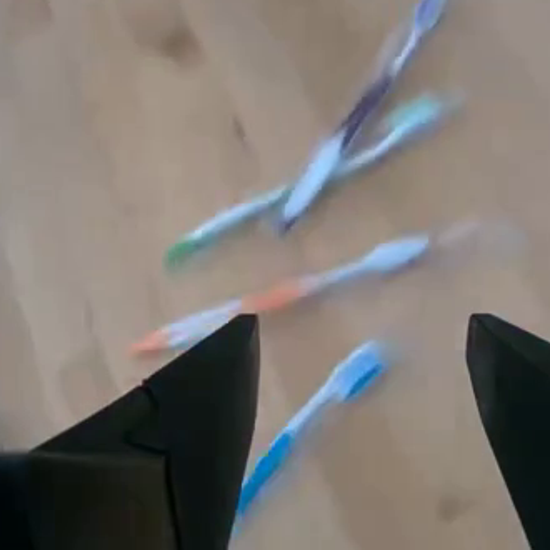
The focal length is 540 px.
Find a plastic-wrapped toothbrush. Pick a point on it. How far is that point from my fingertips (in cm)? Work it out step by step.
Where the fingertips would meet: pixel (371, 337), depth ≈ 10.9 cm
Plastic-wrapped toothbrush: pixel (397, 255), depth ≈ 28.7 cm
Ahead = object depth − fingertip depth = 28.7 − 10.9 = 17.8 cm
Right of the fingertips ≈ 3.1 cm
Down from the fingertips ≈ -1.3 cm
Distance = √(ahead² + right² + down²) = √(17.8² + 3.1² + (-1.3)²) = 18.1 cm
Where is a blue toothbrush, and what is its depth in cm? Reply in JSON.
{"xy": [364, 365], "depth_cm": 28.5}
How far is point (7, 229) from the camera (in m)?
0.375
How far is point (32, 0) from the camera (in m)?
0.434
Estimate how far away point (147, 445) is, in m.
0.058
